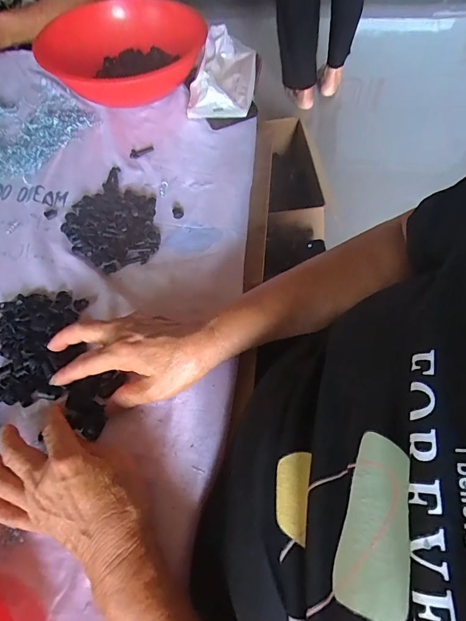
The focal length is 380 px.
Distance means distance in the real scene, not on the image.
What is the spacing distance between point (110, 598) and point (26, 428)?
18.1cm

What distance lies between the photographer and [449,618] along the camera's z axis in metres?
0.14

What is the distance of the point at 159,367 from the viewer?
0.33m

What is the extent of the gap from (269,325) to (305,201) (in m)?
0.78

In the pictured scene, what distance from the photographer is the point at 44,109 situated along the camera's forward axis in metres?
0.60

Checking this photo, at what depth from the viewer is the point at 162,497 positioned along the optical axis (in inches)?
12.66

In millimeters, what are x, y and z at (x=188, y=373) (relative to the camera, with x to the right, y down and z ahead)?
(-39, 55, 330)

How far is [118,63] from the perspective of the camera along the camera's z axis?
0.64 metres

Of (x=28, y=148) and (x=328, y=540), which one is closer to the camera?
(x=328, y=540)

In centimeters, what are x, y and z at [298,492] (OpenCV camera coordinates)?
(4.0, 11.1, 23.0)

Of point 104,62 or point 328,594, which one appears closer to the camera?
point 328,594

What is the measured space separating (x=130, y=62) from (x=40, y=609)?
28.92 inches

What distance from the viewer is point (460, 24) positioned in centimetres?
170.8

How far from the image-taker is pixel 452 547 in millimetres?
149

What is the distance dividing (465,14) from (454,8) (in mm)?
91

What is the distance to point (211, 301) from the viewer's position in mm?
403

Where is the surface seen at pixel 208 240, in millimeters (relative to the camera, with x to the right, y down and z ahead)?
(-29, -83, 449)

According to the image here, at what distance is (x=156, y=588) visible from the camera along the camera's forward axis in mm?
249

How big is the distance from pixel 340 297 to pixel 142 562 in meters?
0.26

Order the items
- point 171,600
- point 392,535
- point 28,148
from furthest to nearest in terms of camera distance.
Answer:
1. point 28,148
2. point 171,600
3. point 392,535

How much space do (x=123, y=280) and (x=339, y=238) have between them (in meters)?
1.92

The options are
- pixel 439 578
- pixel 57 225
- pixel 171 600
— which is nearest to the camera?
pixel 439 578
